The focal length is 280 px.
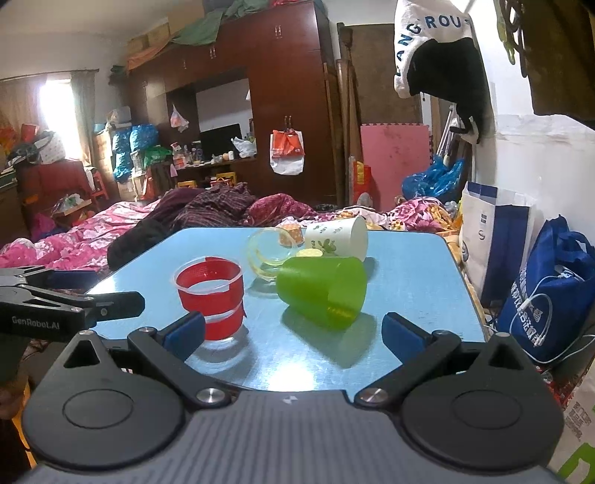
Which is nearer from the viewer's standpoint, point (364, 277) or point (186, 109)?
point (364, 277)

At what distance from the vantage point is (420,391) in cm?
5.5

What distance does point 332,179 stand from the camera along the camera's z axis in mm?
2547

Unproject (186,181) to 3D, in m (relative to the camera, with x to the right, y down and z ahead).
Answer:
(-1.274, -0.808, 3.005)

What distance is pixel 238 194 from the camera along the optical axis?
1.599m

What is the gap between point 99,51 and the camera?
8.369 feet

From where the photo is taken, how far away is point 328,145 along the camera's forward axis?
7.990 feet

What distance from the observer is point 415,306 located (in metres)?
0.302

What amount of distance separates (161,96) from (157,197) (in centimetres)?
134.9

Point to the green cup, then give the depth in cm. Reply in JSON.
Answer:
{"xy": [322, 292], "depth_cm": 26.4}

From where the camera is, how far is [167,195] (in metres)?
1.457

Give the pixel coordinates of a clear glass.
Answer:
(270, 253)

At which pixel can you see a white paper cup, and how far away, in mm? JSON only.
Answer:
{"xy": [338, 238], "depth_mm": 385}

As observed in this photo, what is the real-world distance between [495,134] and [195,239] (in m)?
1.301

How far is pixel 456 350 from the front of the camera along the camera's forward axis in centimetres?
7.6

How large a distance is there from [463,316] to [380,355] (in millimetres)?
119

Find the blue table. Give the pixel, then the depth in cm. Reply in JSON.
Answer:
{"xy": [409, 283], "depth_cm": 34.8}

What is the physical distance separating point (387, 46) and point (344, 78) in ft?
2.106

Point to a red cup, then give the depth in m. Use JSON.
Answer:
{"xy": [210, 298], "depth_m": 0.247}

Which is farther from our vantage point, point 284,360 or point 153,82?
point 153,82

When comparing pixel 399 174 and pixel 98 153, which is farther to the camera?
pixel 98 153

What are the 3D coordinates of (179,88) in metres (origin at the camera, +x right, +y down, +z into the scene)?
(-1.412, -1.974, 2.744)
